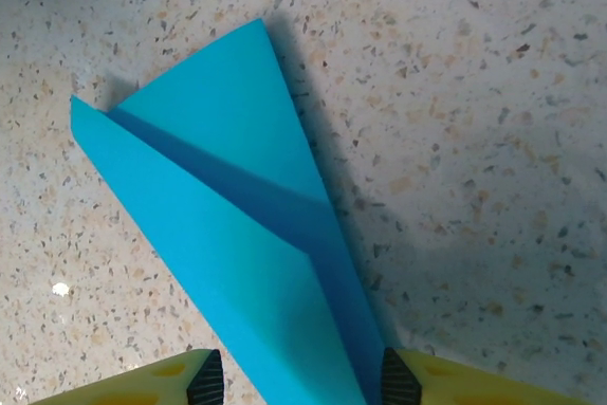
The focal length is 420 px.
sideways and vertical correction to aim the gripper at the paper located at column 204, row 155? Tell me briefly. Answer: That's 2.8 cm left and 3.5 cm up.
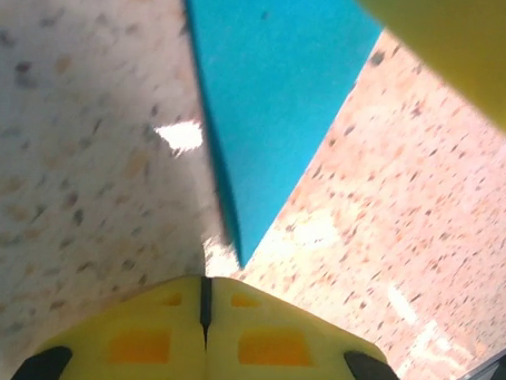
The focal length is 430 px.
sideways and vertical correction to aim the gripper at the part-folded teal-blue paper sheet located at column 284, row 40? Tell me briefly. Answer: That's 1.3 cm right and 5.4 cm up.
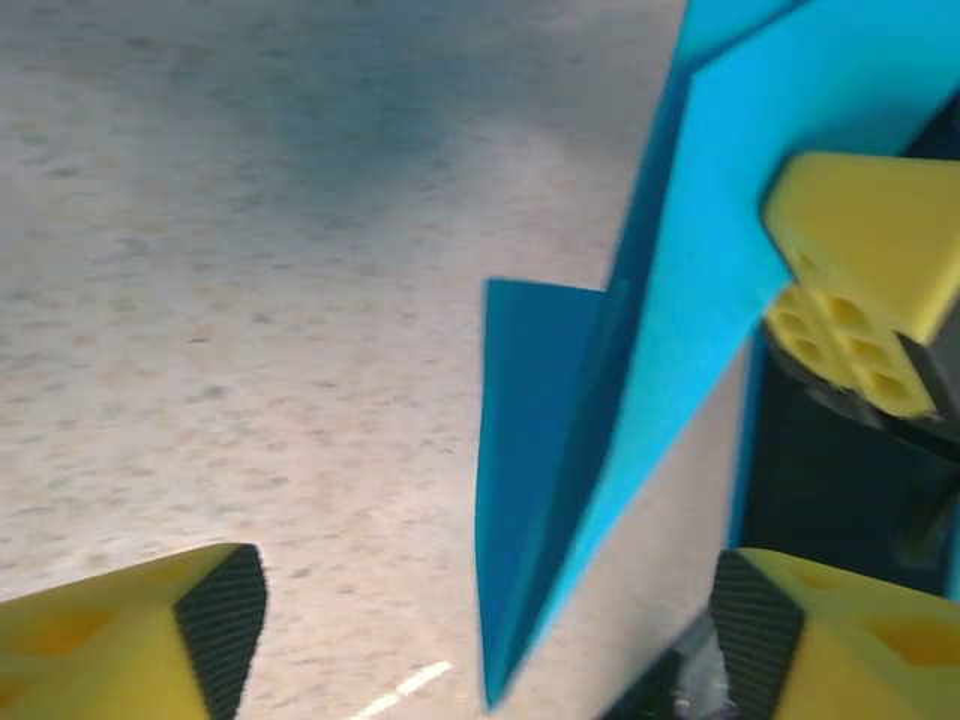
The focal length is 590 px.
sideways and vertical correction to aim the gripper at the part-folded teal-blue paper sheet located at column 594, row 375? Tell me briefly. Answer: That's 2.1 cm right and 1.7 cm up.
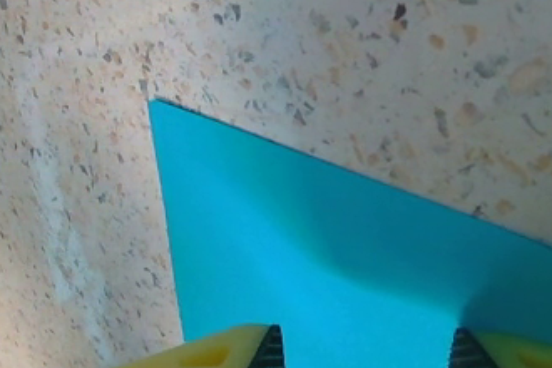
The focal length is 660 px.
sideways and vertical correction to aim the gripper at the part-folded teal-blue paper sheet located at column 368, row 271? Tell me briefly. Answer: That's 0.1 cm left and 0.7 cm up.
